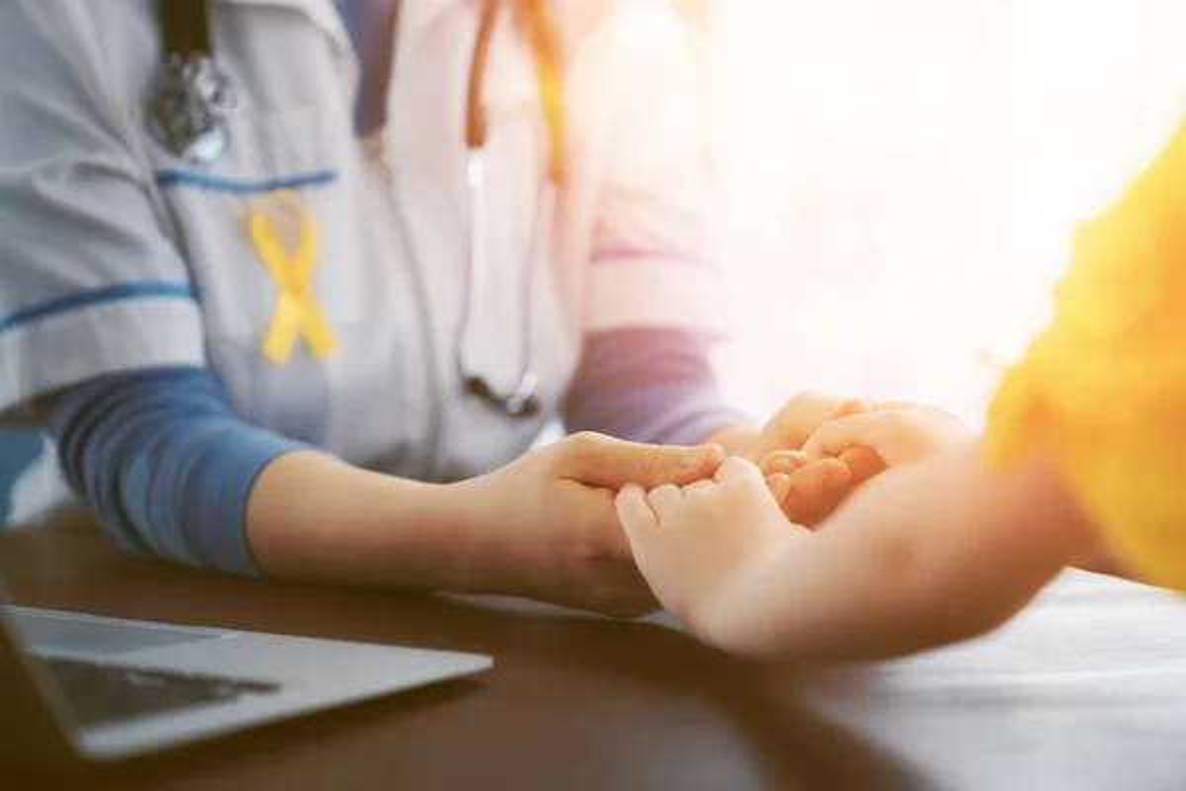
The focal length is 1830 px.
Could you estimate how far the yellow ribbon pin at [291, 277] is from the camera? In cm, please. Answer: 104.7 cm.
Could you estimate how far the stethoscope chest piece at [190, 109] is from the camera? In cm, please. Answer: 101.9 cm.
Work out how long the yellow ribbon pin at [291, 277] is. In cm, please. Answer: 9.7 cm.
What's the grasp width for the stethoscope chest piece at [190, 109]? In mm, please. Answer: 51 mm.
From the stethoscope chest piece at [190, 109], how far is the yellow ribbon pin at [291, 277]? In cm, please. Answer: 10.9 cm.
